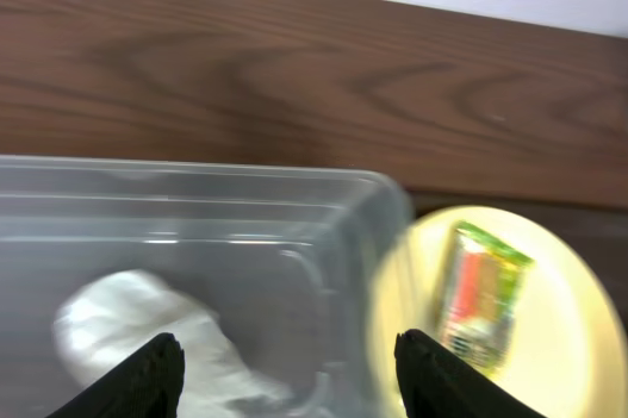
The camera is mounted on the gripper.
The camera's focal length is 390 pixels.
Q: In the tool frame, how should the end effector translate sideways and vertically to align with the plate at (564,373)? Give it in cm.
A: right by 19.6cm, down by 14.6cm
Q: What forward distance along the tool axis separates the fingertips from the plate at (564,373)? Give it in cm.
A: 12.2cm
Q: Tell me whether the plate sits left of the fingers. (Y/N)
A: N
